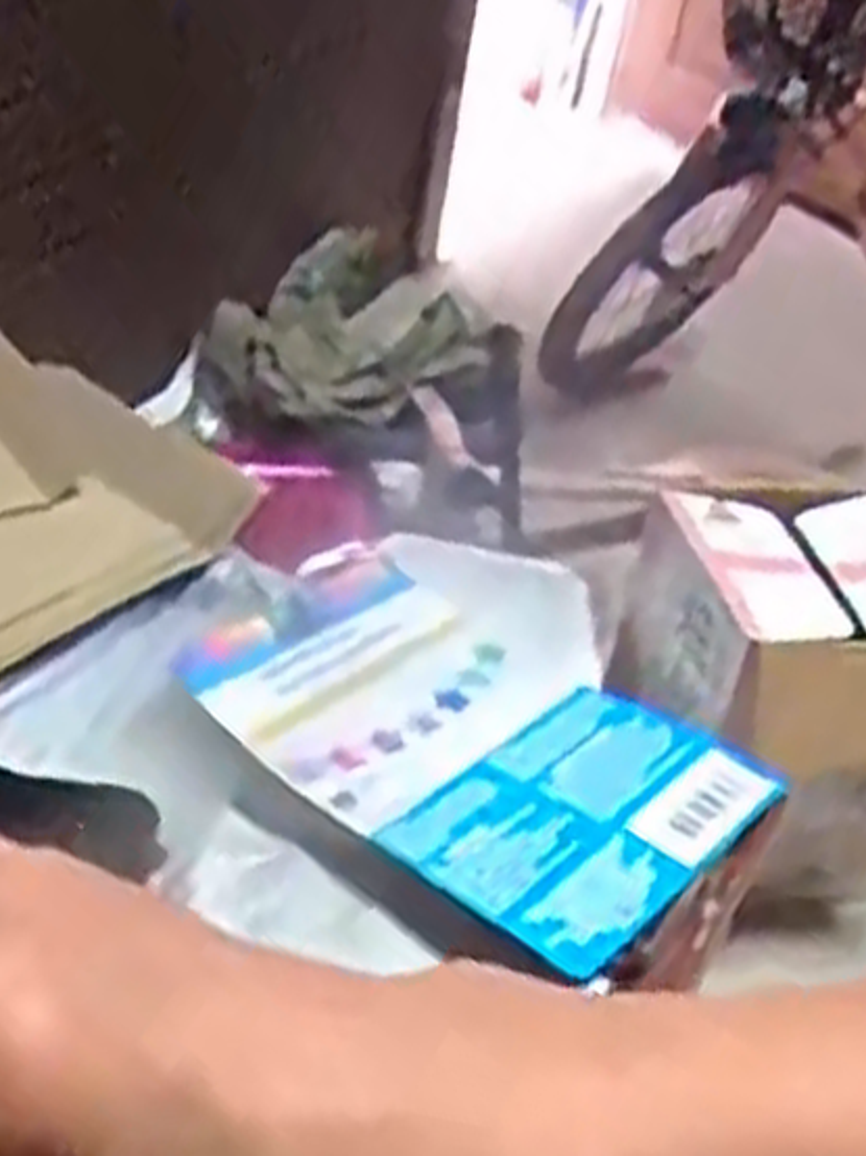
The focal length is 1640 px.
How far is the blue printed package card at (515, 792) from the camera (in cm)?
55.6
